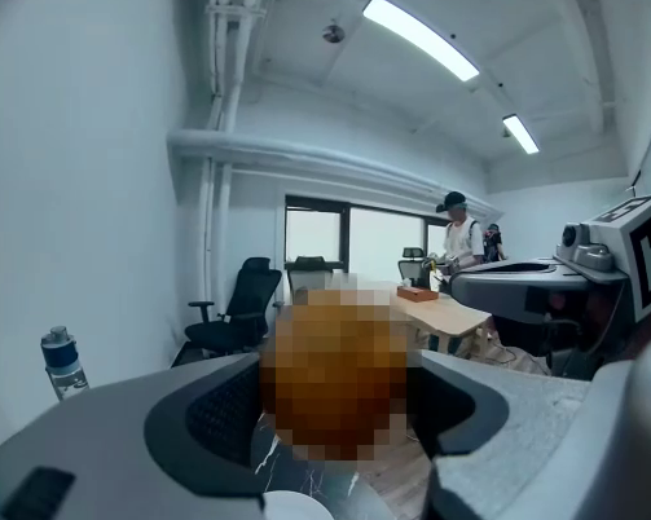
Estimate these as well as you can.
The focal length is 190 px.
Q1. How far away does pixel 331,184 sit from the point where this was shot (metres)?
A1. 2.35 metres

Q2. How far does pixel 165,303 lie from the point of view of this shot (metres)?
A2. 1.41 metres

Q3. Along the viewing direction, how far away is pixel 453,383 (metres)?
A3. 0.06 metres

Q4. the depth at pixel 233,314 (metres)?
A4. 1.67 metres

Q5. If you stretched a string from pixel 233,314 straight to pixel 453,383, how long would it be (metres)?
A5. 1.89 metres

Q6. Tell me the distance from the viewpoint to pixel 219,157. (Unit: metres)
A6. 1.57 metres

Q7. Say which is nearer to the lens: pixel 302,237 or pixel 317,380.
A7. pixel 317,380

